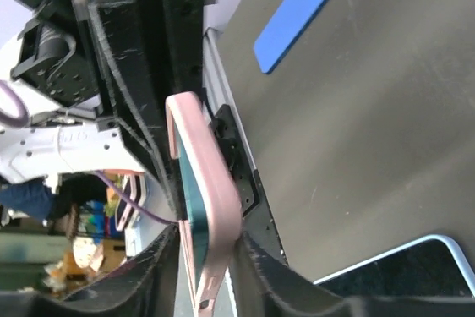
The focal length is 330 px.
> Is the flat blue rectangle at <295, 22> or the case at <211, 174> nearer my end effector?
the case
